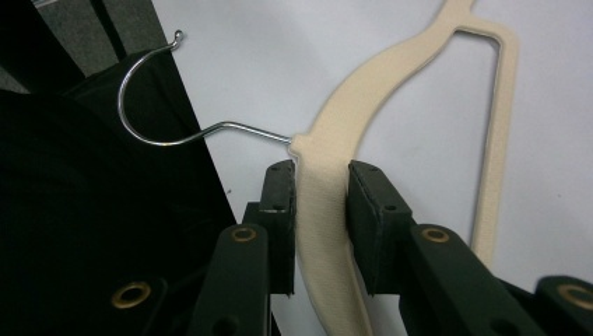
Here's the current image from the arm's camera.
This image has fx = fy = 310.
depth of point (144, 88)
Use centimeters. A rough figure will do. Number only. 24
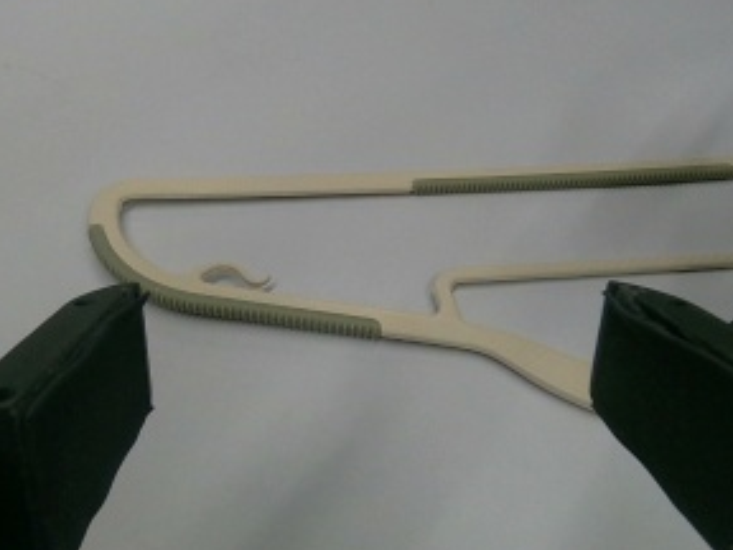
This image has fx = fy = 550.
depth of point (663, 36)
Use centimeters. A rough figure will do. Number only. 35
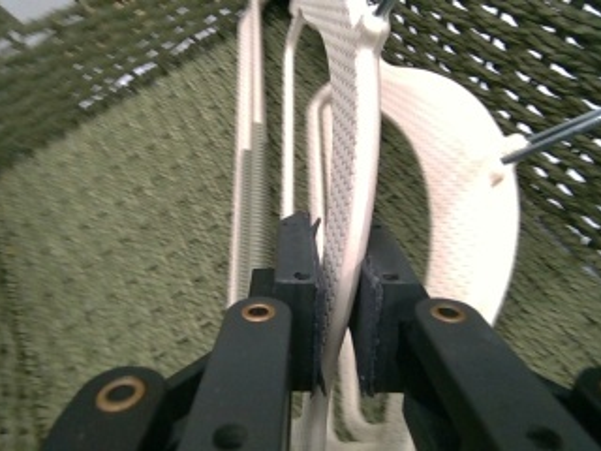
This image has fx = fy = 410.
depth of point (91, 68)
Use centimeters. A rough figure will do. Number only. 26
